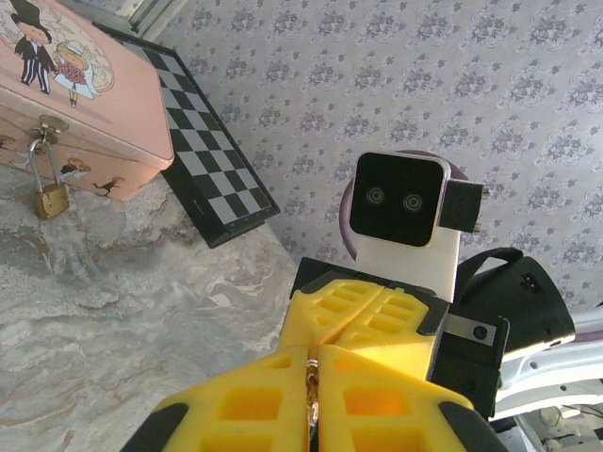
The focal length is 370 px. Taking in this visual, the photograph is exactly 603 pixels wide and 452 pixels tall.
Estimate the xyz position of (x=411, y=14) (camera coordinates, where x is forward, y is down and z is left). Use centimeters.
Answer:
(61.8, -35.8, -17.7)

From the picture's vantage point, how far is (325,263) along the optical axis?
18.6 cm

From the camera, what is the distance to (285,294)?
619 millimetres

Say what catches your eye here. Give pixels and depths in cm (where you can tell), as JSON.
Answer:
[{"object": "key", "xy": [311, 400]}, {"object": "clasp", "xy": [50, 127], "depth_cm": 32.1}, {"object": "padlock", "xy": [52, 200], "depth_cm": 34.4}]

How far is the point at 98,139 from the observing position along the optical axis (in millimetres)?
352

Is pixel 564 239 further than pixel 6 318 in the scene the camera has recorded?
Yes

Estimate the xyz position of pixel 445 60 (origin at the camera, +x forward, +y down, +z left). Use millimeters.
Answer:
(622, -281, -236)

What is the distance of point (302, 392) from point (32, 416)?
29.8cm

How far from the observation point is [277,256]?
2.185ft

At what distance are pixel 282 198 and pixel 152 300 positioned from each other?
41.2cm

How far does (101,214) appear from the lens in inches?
15.96

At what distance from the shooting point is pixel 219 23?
28.08 inches

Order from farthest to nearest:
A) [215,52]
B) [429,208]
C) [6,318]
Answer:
1. [215,52]
2. [6,318]
3. [429,208]

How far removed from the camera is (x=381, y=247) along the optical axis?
0.186 metres

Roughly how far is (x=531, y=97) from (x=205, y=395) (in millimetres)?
703

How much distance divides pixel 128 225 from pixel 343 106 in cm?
44.0

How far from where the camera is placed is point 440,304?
0.145 m

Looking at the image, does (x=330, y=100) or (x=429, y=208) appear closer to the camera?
(x=429, y=208)
